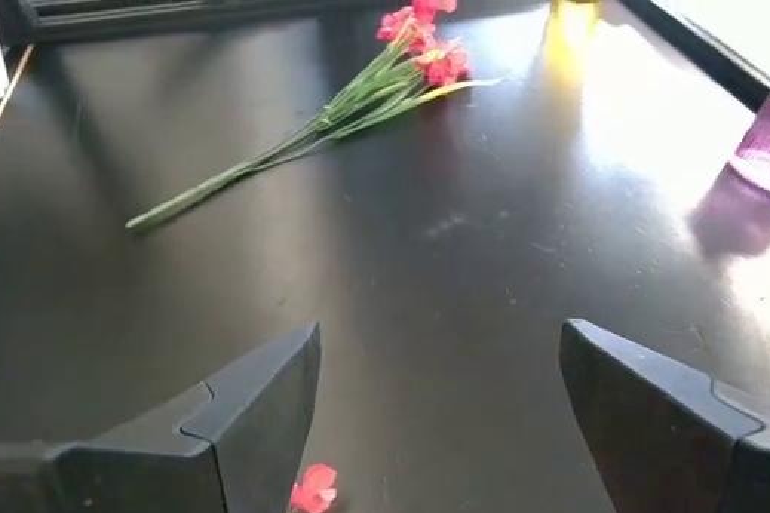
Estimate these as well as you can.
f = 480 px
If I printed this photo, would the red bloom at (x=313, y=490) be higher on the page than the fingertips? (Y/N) N
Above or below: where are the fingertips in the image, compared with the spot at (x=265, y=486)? above
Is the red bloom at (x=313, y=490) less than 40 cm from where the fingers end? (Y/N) Y
